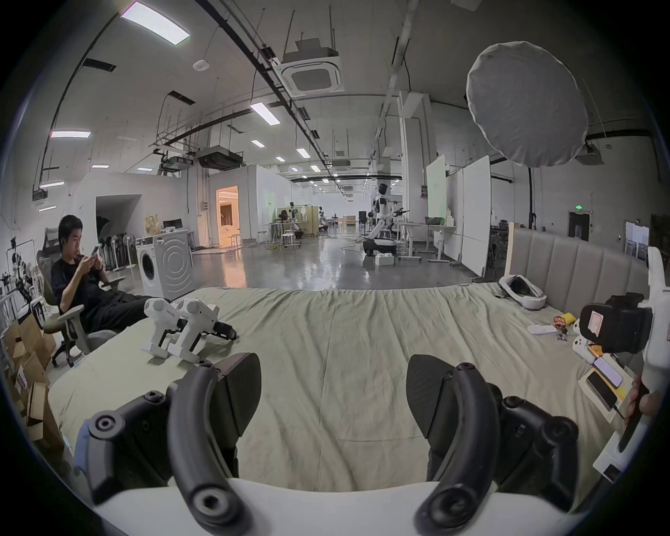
| viewer distance to the spot at (285, 378) | 0.42 m |
| the spot at (313, 181) depth beyond the spot at (168, 270) | 4.92 m |
| real distance the spot at (313, 181) to the spot at (463, 169) | 5.22 m |
| the spot at (290, 173) compared to the spot at (263, 131), nearer | The spot at (263, 131) |
| distance camera to the spot at (463, 169) | 2.72 m |
| the spot at (321, 150) depth (from camera) | 6.78 m |
